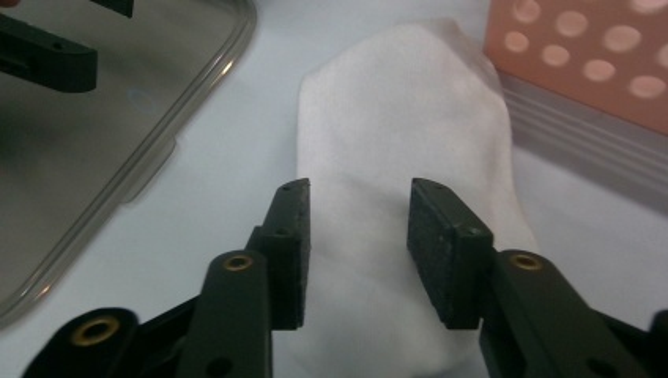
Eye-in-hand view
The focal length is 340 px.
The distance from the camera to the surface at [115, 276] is 6 in.
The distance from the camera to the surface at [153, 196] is 7 in.
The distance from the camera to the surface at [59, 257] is 7 in.
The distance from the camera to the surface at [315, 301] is 4 in.
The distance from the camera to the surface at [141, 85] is 8 in.
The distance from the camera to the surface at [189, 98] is 8 in.
